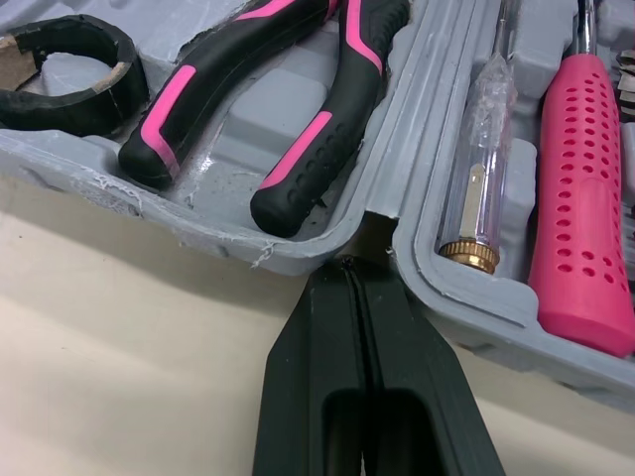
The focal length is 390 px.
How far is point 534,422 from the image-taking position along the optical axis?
9.1 centimetres

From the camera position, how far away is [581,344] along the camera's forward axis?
81 millimetres

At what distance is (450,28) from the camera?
12.3 centimetres

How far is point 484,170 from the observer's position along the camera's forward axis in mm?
101

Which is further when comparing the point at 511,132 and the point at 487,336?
the point at 511,132

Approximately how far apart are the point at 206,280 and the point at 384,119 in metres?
0.062

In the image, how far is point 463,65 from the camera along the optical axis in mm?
116

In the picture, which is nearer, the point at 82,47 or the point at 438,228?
the point at 438,228

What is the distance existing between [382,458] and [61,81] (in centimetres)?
11.5

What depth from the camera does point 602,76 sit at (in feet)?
0.392

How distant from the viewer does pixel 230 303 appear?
0.318ft

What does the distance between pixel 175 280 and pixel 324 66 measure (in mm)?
80

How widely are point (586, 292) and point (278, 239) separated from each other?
6.8 cm

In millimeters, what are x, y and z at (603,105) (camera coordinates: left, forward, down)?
(-86, 114, -41)

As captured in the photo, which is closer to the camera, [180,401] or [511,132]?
[180,401]

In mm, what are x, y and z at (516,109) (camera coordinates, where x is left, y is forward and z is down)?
(-64, 122, -42)

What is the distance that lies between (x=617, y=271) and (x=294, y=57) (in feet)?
0.354

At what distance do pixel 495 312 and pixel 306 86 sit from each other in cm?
8.0

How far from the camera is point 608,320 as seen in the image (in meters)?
0.080

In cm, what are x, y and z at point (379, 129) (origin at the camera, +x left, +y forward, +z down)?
(-1.6, 10.2, -2.9)

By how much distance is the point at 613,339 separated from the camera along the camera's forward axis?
0.080m
